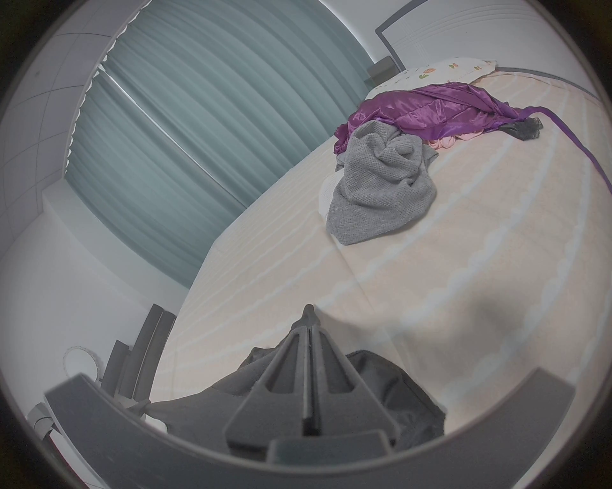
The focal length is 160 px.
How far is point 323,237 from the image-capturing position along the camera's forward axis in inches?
12.07

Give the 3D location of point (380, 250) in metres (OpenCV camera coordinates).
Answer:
(0.096, 0.008, 0.204)

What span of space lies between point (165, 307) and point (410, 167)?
288.0 centimetres

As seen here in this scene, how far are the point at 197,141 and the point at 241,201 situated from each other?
683mm

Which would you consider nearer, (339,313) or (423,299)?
(423,299)

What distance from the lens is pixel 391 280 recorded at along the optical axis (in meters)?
0.169

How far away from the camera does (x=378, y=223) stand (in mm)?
204

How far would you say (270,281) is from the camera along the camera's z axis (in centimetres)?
33.3

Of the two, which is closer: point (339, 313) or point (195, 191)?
point (339, 313)

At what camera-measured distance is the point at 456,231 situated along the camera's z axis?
144mm

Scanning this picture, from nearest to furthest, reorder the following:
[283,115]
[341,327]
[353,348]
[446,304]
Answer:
[446,304]
[353,348]
[341,327]
[283,115]

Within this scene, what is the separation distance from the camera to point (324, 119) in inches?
45.15

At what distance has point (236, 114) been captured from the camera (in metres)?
1.053

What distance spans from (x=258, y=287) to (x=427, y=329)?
0.317 meters

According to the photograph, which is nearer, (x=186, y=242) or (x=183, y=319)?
(x=183, y=319)

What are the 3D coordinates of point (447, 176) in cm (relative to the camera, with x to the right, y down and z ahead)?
(21.4, -10.3, 19.1)

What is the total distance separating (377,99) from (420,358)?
0.394 meters

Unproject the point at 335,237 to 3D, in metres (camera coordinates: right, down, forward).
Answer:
(0.051, -0.013, 0.285)

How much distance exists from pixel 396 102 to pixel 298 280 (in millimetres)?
367

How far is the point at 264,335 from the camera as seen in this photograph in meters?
0.245

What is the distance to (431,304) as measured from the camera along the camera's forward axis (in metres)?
0.126

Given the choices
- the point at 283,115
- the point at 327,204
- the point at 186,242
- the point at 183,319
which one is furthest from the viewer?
the point at 186,242
